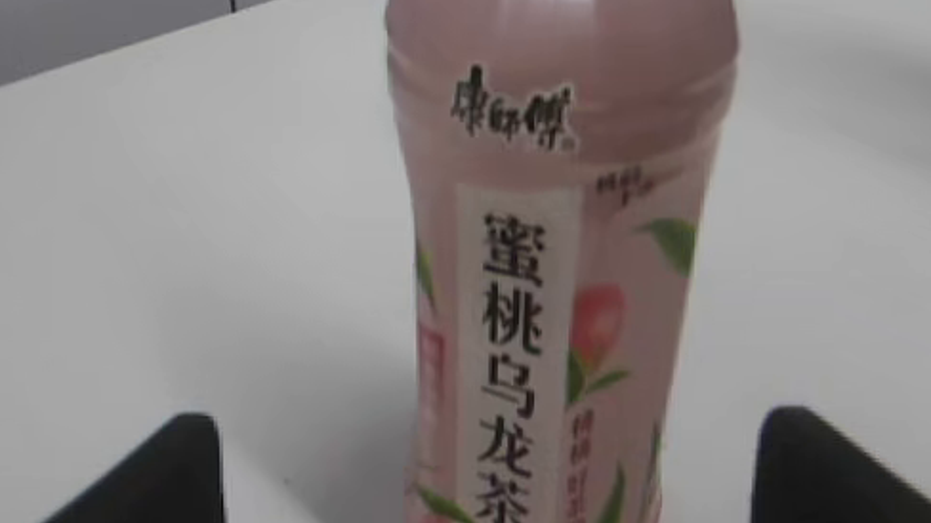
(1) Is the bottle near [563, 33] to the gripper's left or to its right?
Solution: right
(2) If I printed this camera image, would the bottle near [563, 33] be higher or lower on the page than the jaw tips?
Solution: higher
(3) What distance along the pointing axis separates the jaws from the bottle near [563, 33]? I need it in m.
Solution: 0.042
